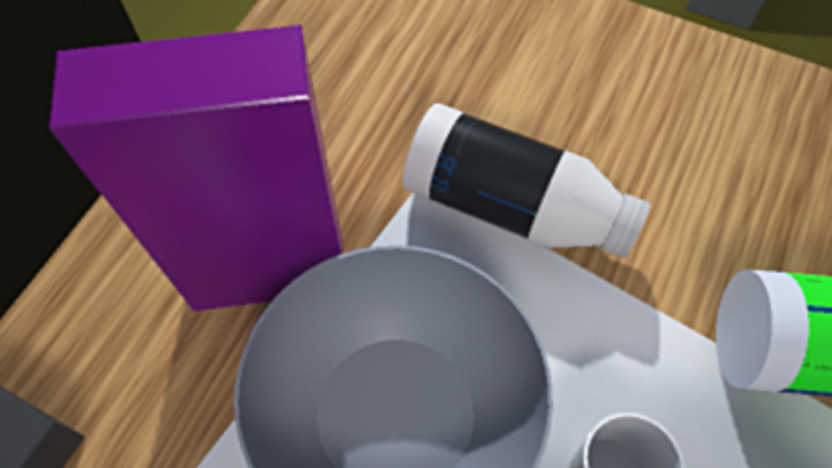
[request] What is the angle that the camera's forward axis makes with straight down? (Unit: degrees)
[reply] ~29°
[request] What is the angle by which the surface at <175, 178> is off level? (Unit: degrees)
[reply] ~90°
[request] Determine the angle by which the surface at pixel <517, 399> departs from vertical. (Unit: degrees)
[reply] ~33°
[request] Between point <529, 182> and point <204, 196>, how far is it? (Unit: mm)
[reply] ~153 mm
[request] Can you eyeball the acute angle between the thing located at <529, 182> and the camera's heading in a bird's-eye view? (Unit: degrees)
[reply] ~66°
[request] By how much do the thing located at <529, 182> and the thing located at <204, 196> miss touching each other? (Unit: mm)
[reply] ~39 mm
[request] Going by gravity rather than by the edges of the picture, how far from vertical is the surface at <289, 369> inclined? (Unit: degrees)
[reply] ~40°
